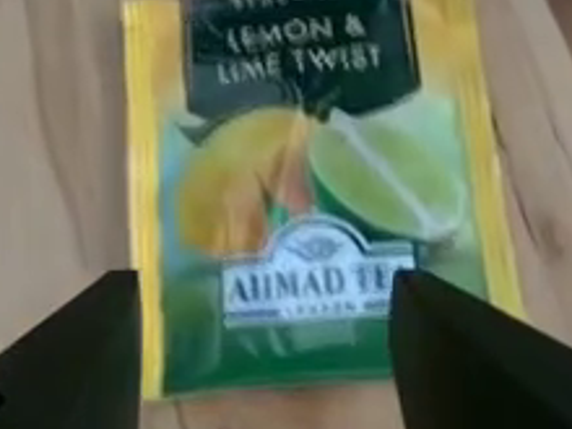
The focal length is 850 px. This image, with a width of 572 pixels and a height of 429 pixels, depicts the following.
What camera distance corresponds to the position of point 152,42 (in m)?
0.157

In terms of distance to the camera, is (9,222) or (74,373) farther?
(9,222)

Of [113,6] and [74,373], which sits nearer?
[74,373]

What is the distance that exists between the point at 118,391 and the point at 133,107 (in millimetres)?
79

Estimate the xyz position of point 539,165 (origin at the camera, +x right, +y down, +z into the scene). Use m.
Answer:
(0.042, -0.009, 0.146)

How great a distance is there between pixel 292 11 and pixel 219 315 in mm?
58

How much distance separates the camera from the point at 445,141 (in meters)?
0.147

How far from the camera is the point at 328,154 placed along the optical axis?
146mm

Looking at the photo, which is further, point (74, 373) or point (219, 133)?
point (219, 133)

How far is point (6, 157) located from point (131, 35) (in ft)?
0.109

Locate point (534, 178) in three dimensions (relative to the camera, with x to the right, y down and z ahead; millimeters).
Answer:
(41, -6, 146)

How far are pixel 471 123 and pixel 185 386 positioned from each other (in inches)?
2.58

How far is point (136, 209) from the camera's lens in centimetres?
14.7

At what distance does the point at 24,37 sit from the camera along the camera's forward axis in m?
0.161

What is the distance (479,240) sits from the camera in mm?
142

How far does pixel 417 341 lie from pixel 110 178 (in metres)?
0.075

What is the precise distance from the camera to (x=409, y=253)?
14.1cm

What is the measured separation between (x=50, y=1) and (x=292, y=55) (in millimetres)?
51

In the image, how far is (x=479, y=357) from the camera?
3.24 inches

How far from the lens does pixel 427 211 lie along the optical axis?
14.3cm

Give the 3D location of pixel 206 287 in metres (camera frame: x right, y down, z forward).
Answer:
(-0.014, 0.012, 0.141)
